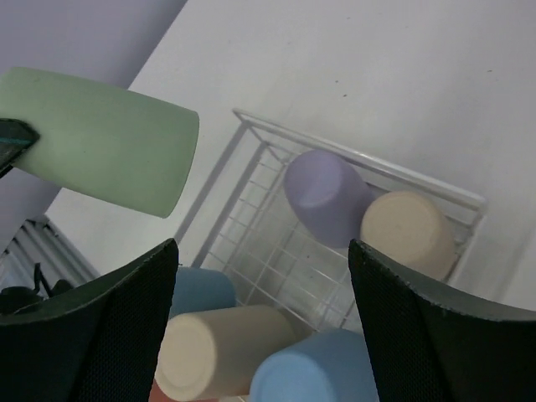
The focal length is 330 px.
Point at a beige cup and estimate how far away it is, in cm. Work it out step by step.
Position in the image: (404, 226)
Opposite edges: (368, 208), (454, 251)
Size in the image = sqrt((454 - 368)**2 + (251 - 208)**2) = 96 px
Actual size ~ 7.0 cm
Depth = focal length * actual size / size in the image = 330 * 7.0 / 96 = 24.1 cm
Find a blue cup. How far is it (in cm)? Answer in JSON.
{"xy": [327, 368], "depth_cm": 19.7}
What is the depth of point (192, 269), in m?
0.35
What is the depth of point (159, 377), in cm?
24.2
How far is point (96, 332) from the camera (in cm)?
7.8
